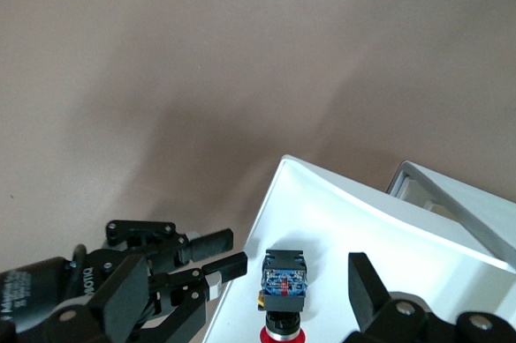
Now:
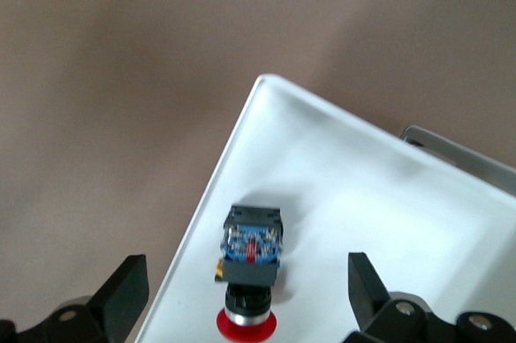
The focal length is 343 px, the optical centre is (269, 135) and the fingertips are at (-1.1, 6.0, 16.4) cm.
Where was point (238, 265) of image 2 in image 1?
[275, 298]
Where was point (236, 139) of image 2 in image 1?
[267, 203]
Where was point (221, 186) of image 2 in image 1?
[258, 237]
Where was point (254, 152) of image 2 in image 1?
[281, 211]
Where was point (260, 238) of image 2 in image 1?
[290, 278]
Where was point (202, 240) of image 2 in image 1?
[245, 276]
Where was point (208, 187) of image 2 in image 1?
[249, 239]
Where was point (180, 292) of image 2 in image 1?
[229, 316]
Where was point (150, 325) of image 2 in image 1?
[207, 342]
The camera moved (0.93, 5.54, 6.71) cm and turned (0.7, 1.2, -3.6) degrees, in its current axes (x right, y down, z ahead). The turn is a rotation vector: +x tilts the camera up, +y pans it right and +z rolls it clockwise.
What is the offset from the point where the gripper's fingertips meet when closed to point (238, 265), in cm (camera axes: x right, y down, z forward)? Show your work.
Same point in image 1: (275, 298)
Lens distortion: small
With the camera's turn undone = (275, 298) rotated by (-0.7, -1.2, 3.6) degrees = (257, 303)
Disparity in y = 303 − 265 = 38 px
Pixels from centre = 303 − 135 = 168 px
Depth = (focal length × move down − pixels from centre × move ahead) ÷ disparity = (343 × 5.54 − 168 × 6.71) ÷ 38 = (1900.22 − 1127.28) ÷ 38 = 772.94 ÷ 38 = 20.3 cm
Right of the camera = (x − centre x) × depth ÷ focal length = (238 − 269) × 20.3 ÷ 343 = -1.8 cm
Down from the camera = (y − centre y) × depth ÷ focal length = (265 − 135) × 20.3 ÷ 343 = 7.7 cm
Offset = (right, down, depth) − fingertips = (-1.8, 7.7, 20.3) − (-1.1, 6.0, 16.4) = (-0.7, 1.7, 3.9) cm
Between the fingers? no
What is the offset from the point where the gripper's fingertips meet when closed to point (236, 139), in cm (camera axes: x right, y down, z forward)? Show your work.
Same point in image 1: (267, 203)
Lens distortion: small
With the camera's turn undone = (267, 203) rotated by (-0.7, -1.2, 3.6) degrees = (255, 207)
Disparity in y = 207 − 139 = 68 px
Pixels from centre = 207 − 135 = 72 px
Depth = (focal length × move down − pixels from centre × move ahead) ÷ disparity = (343 × 5.54 − 72 × 6.71) ÷ 68 = (1900.22 − 483.12) ÷ 68 = 1417.1 ÷ 68 = 20.8 cm
Right of the camera = (x − centre x) × depth ÷ focal length = (236 − 269) × 20.8 ÷ 343 = -2.0 cm
Down from the camera = (y − centre y) × depth ÷ focal length = (139 − 135) × 20.8 ÷ 343 = 0.2 cm
Offset = (right, down, depth) − fingertips = (-2.0, 0.2, 20.8) − (-1.1, 6.0, 16.4) = (-0.9, -5.8, 4.4) cm
Between the fingers? no
